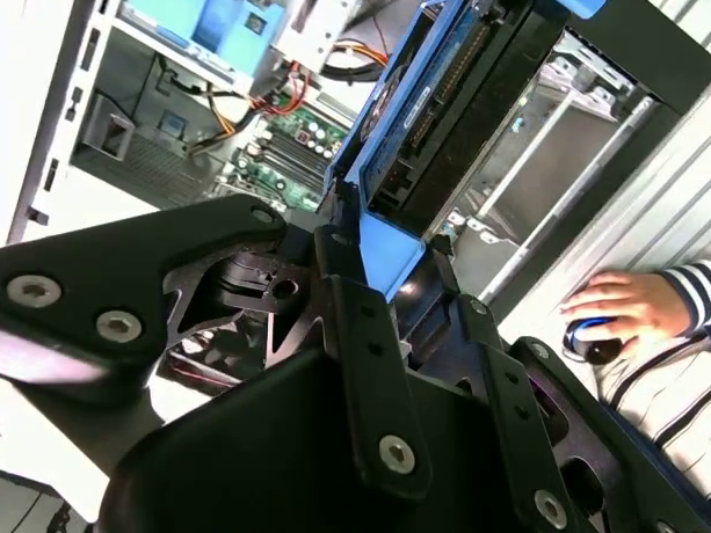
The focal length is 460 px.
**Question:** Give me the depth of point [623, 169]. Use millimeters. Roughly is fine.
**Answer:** 309 mm

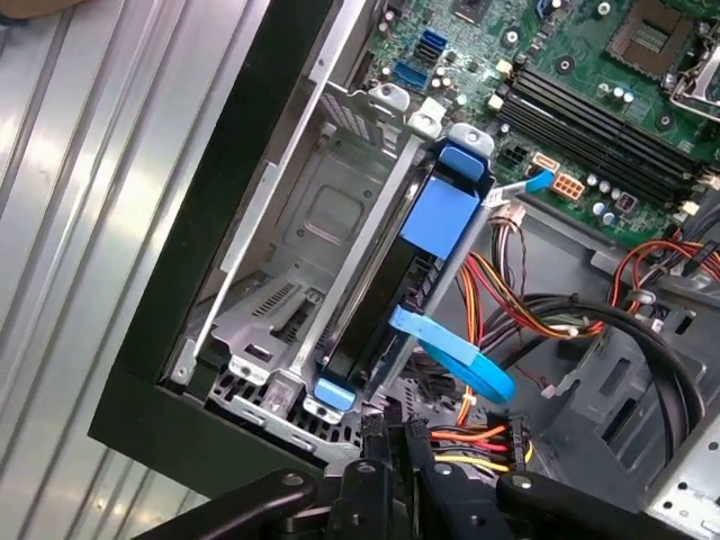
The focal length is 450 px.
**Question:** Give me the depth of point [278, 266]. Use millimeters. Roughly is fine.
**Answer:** 338 mm

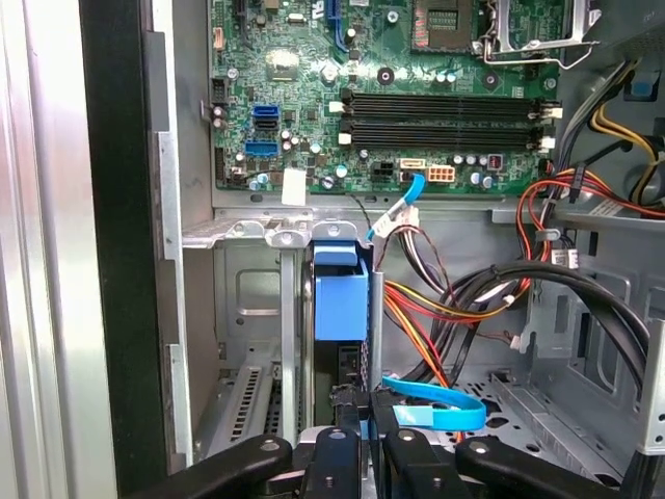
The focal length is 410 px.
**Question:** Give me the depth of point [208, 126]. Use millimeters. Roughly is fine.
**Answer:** 284 mm

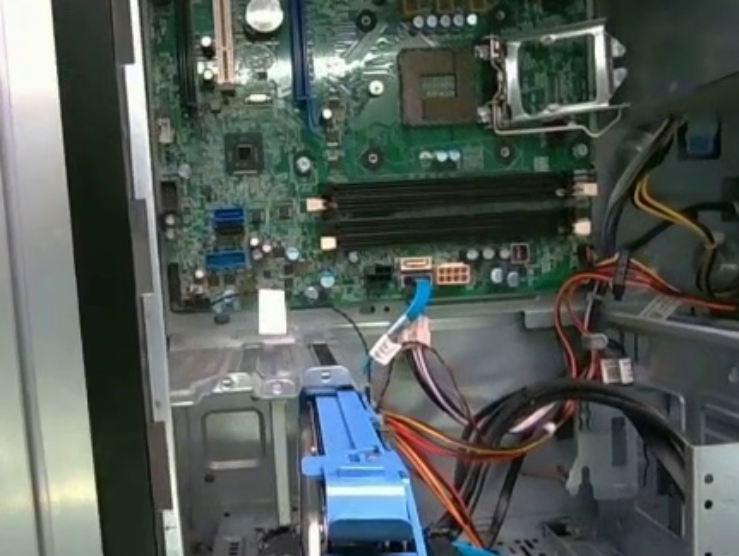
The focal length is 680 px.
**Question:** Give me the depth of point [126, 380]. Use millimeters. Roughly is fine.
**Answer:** 218 mm

